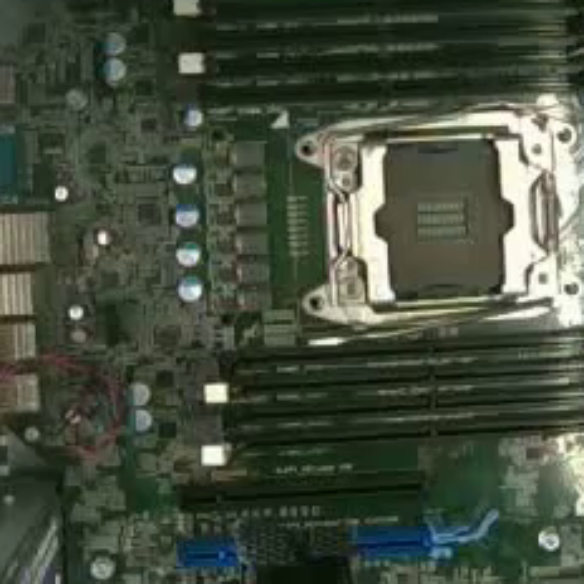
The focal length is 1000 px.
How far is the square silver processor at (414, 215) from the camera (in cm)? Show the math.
True span: about 9.0 cm
Edges: (325, 221), (571, 205)
Span in pixels = sqrt((571 - 325)^2 + (221 - 205)^2) = 247 px
Depth = focal length * true span / span in pixels = 1000 * 9.0 / 247 = 36.4 cm
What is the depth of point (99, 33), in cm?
35.5
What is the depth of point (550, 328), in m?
0.362
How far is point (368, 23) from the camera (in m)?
0.356
